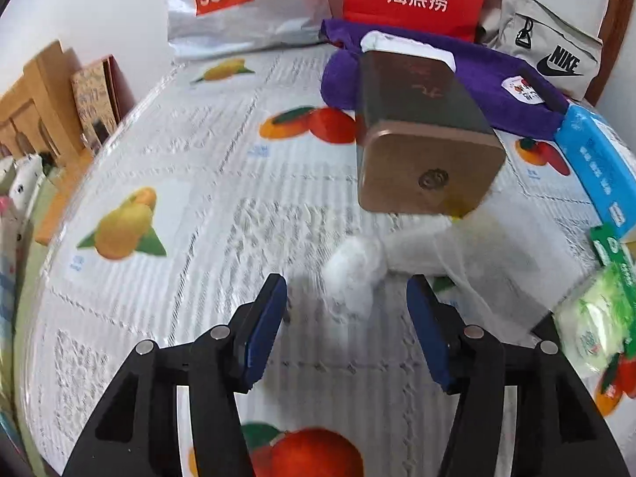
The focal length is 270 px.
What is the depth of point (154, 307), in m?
0.117
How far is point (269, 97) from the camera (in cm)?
24.8
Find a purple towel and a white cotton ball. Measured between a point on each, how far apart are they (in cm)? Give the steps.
Purple towel: pixel (481, 67), depth ≈ 35.7 cm
White cotton ball: pixel (356, 266), depth ≈ 13.8 cm
Gap across the image ≈ 34.1 cm
Depth gap = 35.7 - 13.8 = 21.9 cm
Straight-line distance = √(gap across the image² + depth gap²) = √(34.1² + 21.9²) = 40.5 cm
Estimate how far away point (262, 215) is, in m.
0.162
